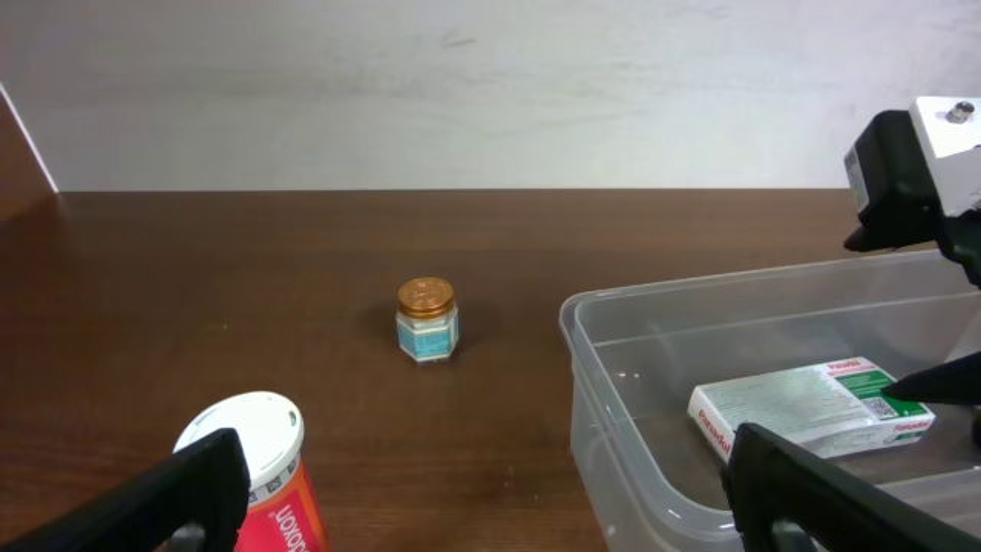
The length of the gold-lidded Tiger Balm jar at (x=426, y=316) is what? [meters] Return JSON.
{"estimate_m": 0.060}
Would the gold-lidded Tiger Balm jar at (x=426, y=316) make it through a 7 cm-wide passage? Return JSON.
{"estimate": true}
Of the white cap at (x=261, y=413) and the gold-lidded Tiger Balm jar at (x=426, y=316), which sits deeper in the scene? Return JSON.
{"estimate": "gold-lidded Tiger Balm jar"}
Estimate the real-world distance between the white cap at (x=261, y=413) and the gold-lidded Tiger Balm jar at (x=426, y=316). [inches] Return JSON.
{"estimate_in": 7.1}
